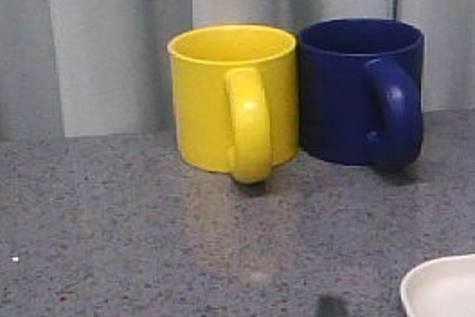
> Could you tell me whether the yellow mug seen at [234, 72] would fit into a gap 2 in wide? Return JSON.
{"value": false}
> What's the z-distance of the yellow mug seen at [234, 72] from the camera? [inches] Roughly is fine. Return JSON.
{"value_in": 22}
